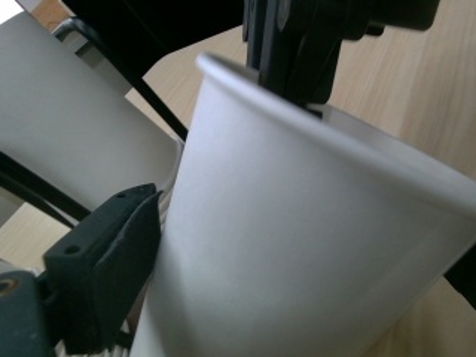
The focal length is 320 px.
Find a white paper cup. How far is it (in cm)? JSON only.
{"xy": [322, 222], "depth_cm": 5.4}
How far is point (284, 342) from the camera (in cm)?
7.1
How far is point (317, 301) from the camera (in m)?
0.066
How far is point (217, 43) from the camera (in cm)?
48.5
